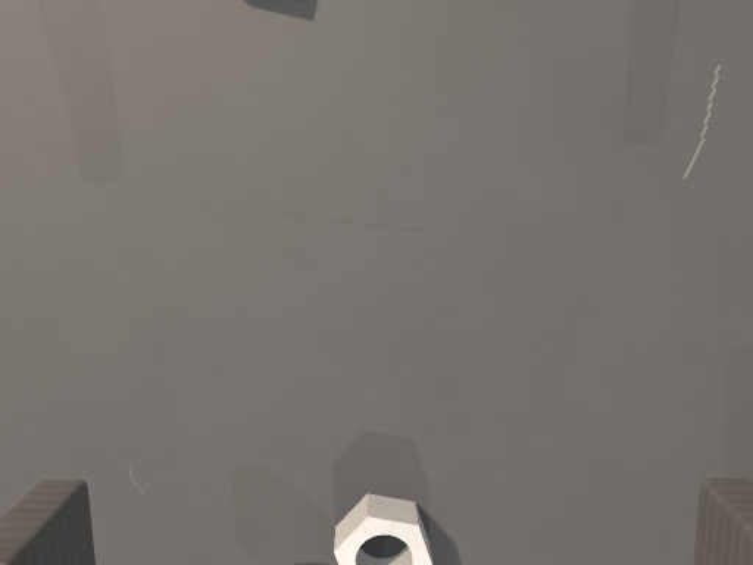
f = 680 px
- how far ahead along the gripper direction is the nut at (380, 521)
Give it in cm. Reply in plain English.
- The fingertips would come level with the nut at (380, 521) after a forward move of 3.2 centimetres.
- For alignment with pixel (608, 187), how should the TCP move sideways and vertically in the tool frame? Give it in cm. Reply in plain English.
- For a straight-on approach to pixel (608, 187), shift the end effector 4.5 centimetres to the right and 5.3 centimetres up.
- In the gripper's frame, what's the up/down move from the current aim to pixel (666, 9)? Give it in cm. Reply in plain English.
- In the wrist view, the vertical jog that puts the tool tip in line with pixel (666, 9) is 8.9 centimetres up.
